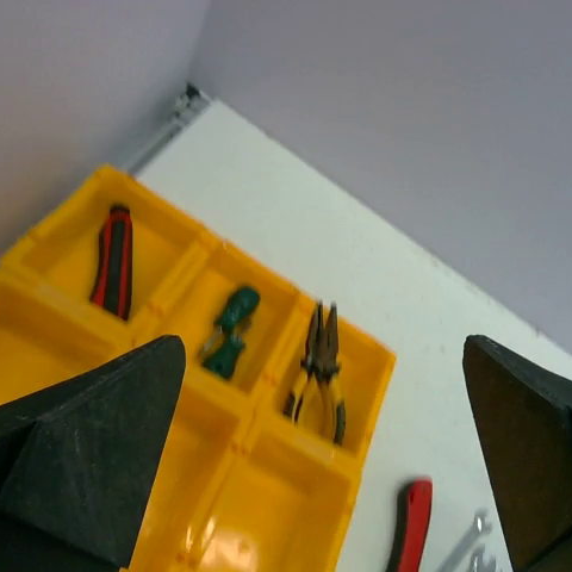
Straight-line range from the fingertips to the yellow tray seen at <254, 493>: 0.358m.
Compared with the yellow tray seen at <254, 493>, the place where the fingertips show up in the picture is higher.
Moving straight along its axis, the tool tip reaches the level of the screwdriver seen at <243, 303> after 0.227m.
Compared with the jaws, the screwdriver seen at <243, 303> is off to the left.
